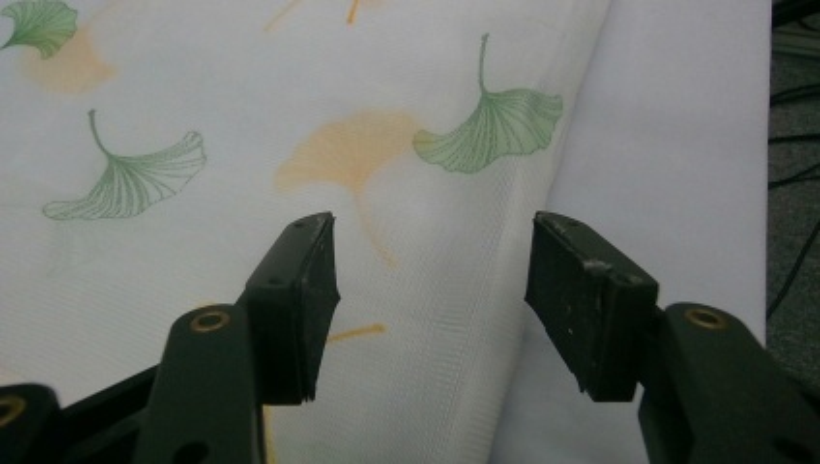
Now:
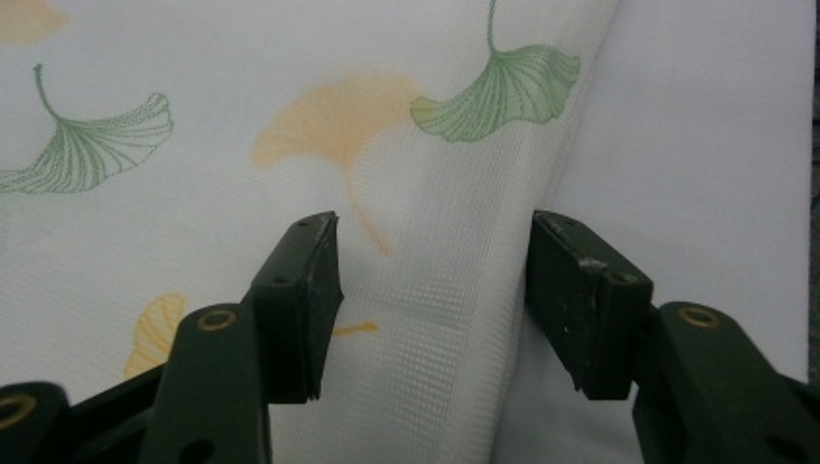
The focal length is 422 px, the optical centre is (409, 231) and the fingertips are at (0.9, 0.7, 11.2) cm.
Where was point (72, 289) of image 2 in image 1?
[123, 302]
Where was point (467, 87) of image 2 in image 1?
[462, 123]
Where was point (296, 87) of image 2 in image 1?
[313, 124]
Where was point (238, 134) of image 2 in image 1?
[263, 165]
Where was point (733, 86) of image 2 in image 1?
[699, 113]
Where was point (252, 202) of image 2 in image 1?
[275, 224]
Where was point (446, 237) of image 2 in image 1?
[444, 252]
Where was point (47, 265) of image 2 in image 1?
[102, 282]
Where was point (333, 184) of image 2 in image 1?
[345, 208]
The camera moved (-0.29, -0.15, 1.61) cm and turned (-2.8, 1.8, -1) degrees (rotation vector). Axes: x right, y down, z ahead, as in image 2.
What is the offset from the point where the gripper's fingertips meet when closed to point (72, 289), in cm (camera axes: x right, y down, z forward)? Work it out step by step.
In image 1: (123, 302)
Lens distortion: small
With the camera's turn undone = (123, 302) rotated by (2.8, -1.8, 1) degrees = (104, 277)
Shift in x = 104 - 72 = 32 px
Pixels from centre = 104 - 409 = -305 px
Depth = (focal length * move right - pixels from centre * move ahead) / shift = (422 * (-0.29) - (-305) * 1.61) / 32 = (-122.38 - (-491.05)) / 32 = 368.67 / 32 = 11.5 cm
Right of the camera = (x - centre x) * depth / focal length = (72 - 409) * 11.5 / 422 = -9.2 cm
Down from the camera = (y - centre y) * depth / focal length = (289 - 231) * 11.5 / 422 = 1.6 cm
Offset = (right, down, depth) - fingertips = (-9.2, 1.6, 11.5) - (0.9, 0.7, 11.2) = (-10.1, 0.9, 0.3) cm
Between the fingers? no
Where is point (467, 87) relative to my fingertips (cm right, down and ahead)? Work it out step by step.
In image 1: (462, 123)
Lens distortion: small
With the camera's turn undone = (462, 123) rotated by (2.8, -1.8, 1) degrees = (451, 102)
Shift in x = 451 - 467 = -16 px
Pixels from centre = 451 - 409 = 42 px
Depth = (focal length * move right - pixels from centre * move ahead) / shift = (422 * (-0.29) - 42 * 1.61) / (-16) = (-122.38 - 67.62) / (-16) = -190 / (-16) = 11.9 cm
Right of the camera = (x - centre x) * depth / focal length = (467 - 409) * 11.9 / 422 = 1.6 cm
Down from the camera = (y - centre y) * depth / focal length = (87 - 231) * 11.9 / 422 = -4.1 cm
Offset = (right, down, depth) - fingertips = (1.6, -4.1, 11.9) - (0.9, 0.7, 11.2) = (0.7, -4.8, 0.7) cm
Between the fingers? no
